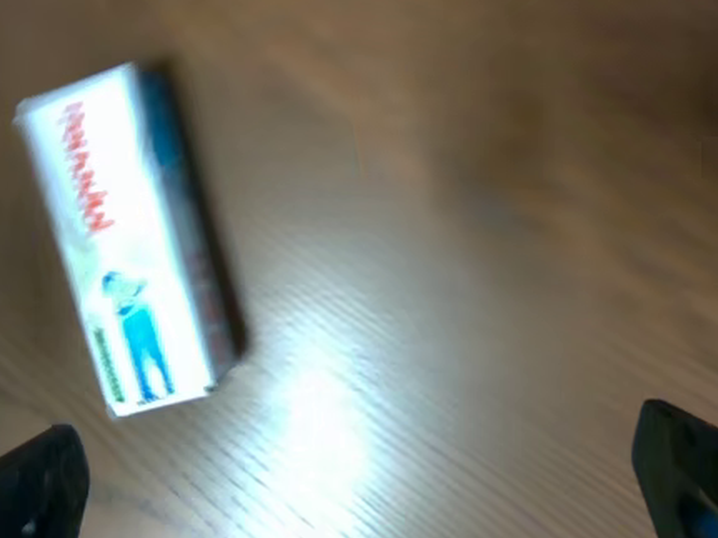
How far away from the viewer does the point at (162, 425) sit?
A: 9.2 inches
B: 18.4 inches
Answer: A
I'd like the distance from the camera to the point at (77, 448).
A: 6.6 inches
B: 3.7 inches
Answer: B
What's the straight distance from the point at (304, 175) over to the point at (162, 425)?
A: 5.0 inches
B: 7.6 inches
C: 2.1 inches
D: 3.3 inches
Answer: A
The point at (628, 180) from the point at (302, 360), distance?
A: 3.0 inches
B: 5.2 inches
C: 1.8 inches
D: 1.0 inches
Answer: B
